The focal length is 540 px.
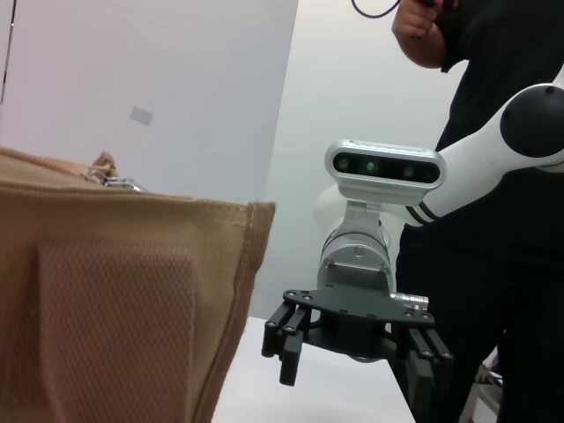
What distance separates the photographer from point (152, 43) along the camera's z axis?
768mm

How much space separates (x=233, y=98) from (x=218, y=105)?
0.024 metres

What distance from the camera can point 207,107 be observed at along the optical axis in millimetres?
798

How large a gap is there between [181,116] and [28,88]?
21.0 centimetres

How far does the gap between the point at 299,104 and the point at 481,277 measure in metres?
1.028

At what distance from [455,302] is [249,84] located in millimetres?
514

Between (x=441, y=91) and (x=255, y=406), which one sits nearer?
(x=255, y=406)

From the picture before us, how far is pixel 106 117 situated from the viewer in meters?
0.771

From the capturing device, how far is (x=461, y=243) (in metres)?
0.922

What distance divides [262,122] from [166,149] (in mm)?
149

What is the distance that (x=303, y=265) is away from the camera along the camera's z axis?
1.923 metres

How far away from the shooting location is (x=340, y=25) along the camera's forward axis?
178.3 centimetres

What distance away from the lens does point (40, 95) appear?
0.757 meters

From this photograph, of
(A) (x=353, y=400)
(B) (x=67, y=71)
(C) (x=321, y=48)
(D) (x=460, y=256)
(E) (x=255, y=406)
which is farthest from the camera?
(C) (x=321, y=48)

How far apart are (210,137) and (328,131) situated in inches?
41.65

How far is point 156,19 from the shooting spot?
2.513 ft

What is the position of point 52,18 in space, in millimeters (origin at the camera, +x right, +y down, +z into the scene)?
(-310, -272, 753)

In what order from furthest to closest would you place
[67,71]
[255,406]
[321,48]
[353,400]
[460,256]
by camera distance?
[321,48], [460,256], [67,71], [353,400], [255,406]

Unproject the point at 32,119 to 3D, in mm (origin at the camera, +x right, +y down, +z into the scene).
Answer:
(-340, -132, 757)

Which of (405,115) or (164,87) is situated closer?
(164,87)

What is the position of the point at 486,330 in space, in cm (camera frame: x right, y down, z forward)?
(36.4, 20.4, 94.0)

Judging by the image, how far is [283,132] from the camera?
1.790 metres

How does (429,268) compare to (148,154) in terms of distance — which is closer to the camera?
(148,154)
